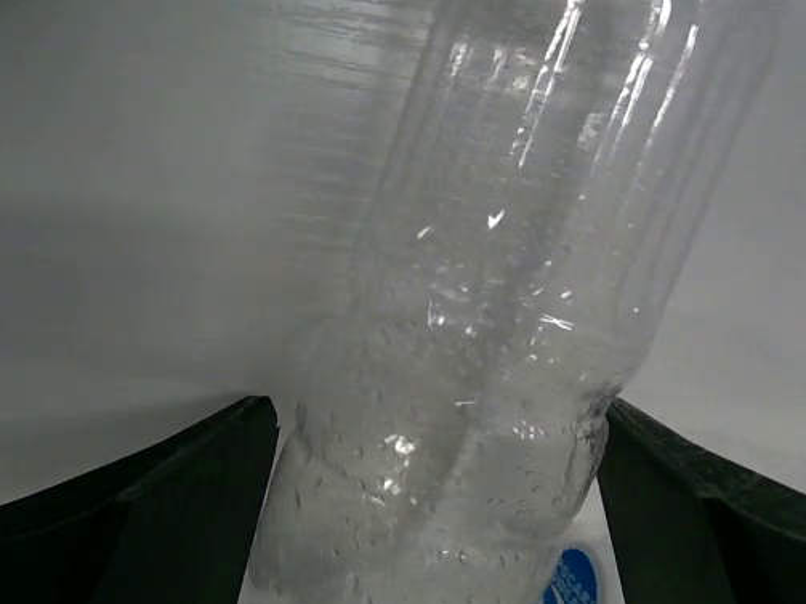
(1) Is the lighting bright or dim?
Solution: Fairly dim
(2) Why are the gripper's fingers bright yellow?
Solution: They aren't yellow; they're black.
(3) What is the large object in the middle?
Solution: A clear plastic bottle
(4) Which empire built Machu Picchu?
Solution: The Inca Empire built Machu Picchu in the 15th century.
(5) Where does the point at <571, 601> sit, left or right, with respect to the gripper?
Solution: Right, that's it.
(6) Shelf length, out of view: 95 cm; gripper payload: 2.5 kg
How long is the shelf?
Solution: 95 cm
